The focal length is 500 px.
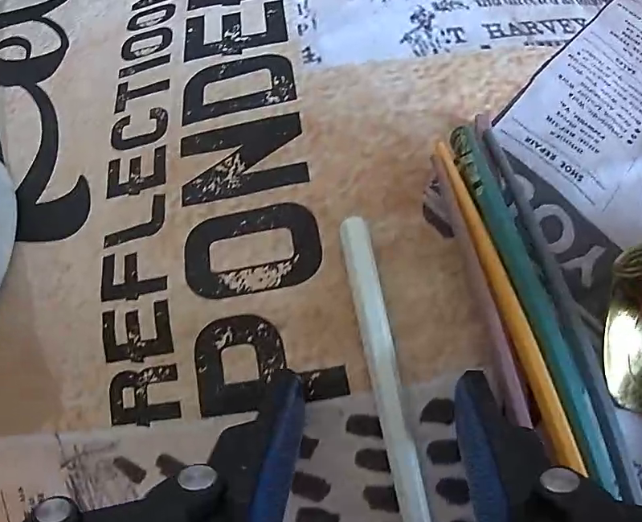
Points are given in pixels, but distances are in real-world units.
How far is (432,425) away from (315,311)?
1.74 inches

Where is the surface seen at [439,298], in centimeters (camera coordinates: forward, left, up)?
(13.3, -3.3, -1.0)

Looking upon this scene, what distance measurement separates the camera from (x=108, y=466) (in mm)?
125

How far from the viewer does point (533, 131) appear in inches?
5.97

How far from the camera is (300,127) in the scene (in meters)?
0.159

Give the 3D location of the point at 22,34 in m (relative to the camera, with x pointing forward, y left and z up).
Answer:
(0.203, 0.159, 0.115)

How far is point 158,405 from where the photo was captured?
13.0cm

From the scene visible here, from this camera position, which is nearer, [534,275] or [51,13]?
[534,275]

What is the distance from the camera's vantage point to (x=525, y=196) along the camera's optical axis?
0.140 metres

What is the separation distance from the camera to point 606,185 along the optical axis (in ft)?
0.459

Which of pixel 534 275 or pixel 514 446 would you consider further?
pixel 534 275

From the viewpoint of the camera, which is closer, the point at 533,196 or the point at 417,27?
the point at 533,196

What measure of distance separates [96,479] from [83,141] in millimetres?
119

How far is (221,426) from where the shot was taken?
0.127m

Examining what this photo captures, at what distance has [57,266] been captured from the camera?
0.493ft

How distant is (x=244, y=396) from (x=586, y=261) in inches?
4.18

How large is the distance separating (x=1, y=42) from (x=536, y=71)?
10.23 inches

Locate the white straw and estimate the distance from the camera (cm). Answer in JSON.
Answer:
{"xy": [392, 388], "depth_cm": 12.3}
